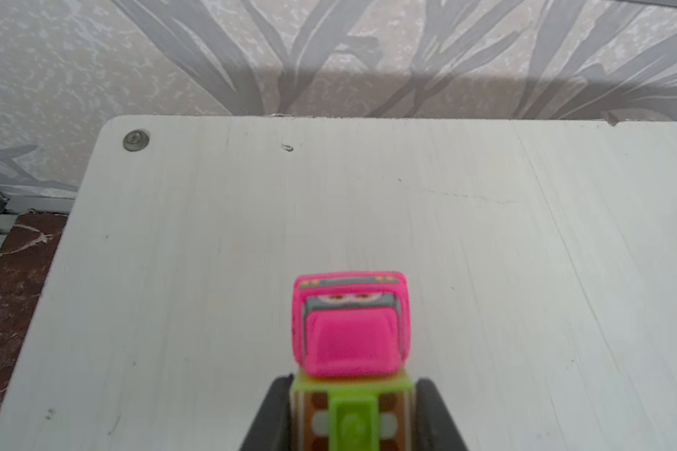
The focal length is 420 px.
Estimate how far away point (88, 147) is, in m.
0.530
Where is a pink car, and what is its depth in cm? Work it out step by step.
Position in the image: (351, 317)
Edge pixels: (351, 272), (351, 376)
Span in pixels = 376 - 272 = 104 px
Actual span ≈ 2.4 cm
Depth = focal length * actual span / span in pixels = 420 * 2.4 / 104 = 9.7 cm
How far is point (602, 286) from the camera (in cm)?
20.3
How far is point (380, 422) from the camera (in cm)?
8.1
